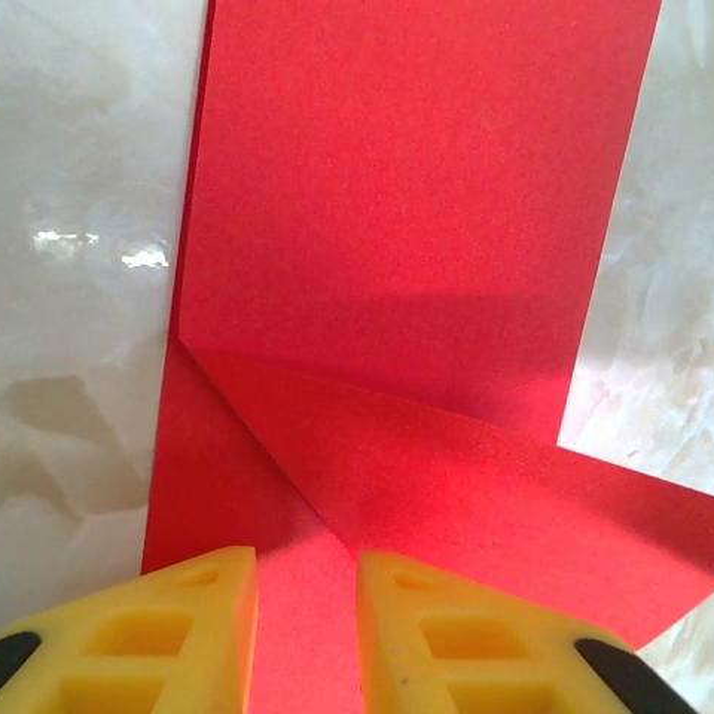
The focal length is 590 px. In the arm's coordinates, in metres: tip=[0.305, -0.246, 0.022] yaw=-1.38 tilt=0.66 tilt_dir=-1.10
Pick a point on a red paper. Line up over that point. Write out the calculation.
Red paper: pixel (418, 194)
Spot straight below the gripper: (284, 554)
Error right in the image ~ 0.027 m
Error up in the image ~ 0.059 m
Image right, in the arm's axes = (cos(yaw), sin(yaw)) = (cos(-1.38), sin(-1.38)) = (0.190, -0.982)
Image up, in the arm's axes = (-sin(yaw), cos(yaw)) = (0.982, 0.190)
Move = error right * image right + error up * image up = 0.027 * (0.190, -0.982) + 0.059 * (0.982, 0.190) = (0.063, -0.015) m
New position = tip + move = (0.305, -0.246) + (0.063, -0.015) = (0.368, -0.261) m
Length of the move = sqrt(0.063**2 + (-0.015)**2) = 0.065 m
Lined up before the move (within 0.02 m)? 0.065 >= 0.02, so no
